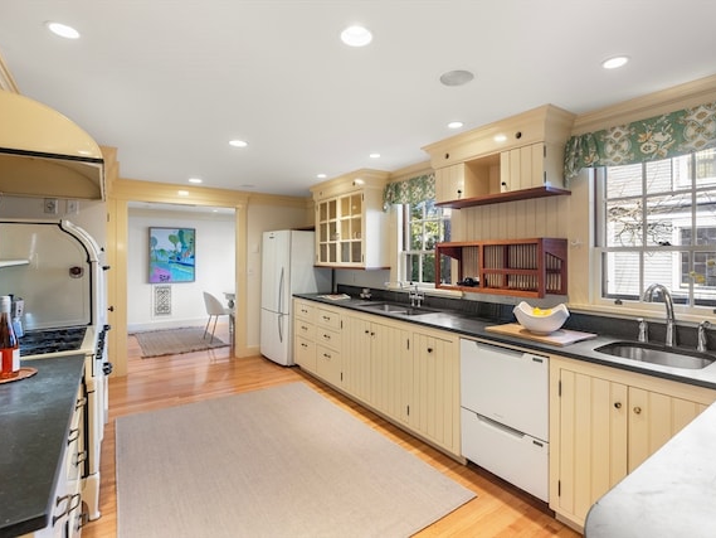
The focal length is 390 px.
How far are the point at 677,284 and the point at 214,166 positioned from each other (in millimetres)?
3939

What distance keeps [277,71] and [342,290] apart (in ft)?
11.4

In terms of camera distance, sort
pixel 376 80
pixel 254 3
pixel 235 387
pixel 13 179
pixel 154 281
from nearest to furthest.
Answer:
pixel 254 3 → pixel 376 80 → pixel 13 179 → pixel 235 387 → pixel 154 281

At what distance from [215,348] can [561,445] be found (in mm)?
5204

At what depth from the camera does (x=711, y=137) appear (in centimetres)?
197

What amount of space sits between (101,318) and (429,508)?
2640 millimetres

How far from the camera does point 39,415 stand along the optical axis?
1.29 metres

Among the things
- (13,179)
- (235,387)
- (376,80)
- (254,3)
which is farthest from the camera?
(235,387)

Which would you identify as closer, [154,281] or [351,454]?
[351,454]

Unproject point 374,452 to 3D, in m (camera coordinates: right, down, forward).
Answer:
(0.12, 1.30, 2.78)

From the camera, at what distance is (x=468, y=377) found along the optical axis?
2527 millimetres

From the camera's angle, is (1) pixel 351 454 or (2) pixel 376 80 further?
(1) pixel 351 454

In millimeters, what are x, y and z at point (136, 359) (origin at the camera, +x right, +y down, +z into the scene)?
(-3004, 1233, 5429)

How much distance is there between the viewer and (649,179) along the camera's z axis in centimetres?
237

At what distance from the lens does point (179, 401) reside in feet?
12.7

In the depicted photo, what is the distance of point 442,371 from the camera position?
273cm

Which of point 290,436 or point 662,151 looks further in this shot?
point 290,436

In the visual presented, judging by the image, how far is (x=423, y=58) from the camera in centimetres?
181

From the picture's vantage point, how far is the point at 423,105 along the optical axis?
2.36 m

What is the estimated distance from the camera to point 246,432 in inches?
123

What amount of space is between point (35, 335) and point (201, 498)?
4.78ft

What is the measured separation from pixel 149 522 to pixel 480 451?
1917 millimetres

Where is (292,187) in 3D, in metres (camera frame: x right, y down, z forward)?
(-0.84, -1.05, 5.07)
